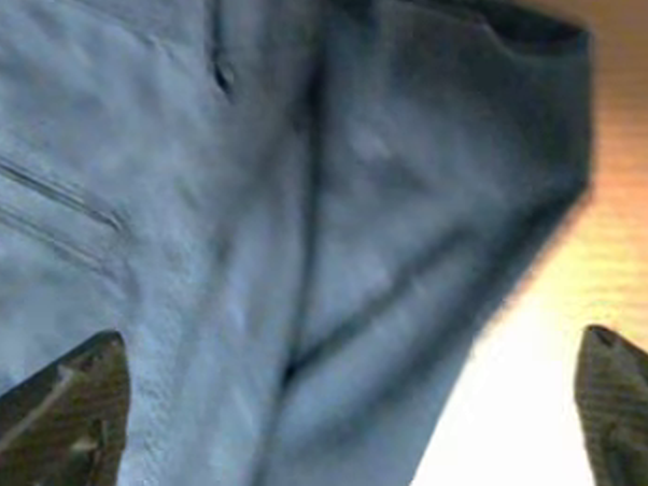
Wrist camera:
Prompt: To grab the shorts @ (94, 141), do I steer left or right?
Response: left

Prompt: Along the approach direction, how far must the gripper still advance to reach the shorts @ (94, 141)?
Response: 11.9cm

